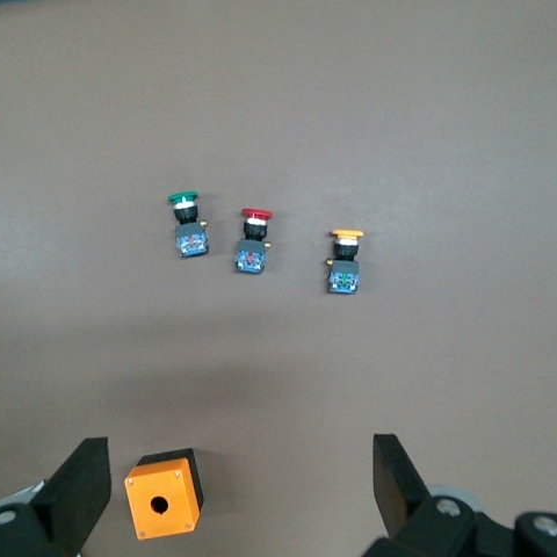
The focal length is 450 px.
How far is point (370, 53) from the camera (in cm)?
55.3
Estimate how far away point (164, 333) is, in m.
0.590
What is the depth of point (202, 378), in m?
0.591
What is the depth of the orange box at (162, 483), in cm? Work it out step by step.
True size ≈ 9.7 cm
Edges: (157, 453), (171, 533)
Size in pixels = √((171 - 157)² + (533 - 453)²) = 81 px
Distance = focal length × true size / size in pixels = 450 × 9.7 / 81 = 53.9 cm
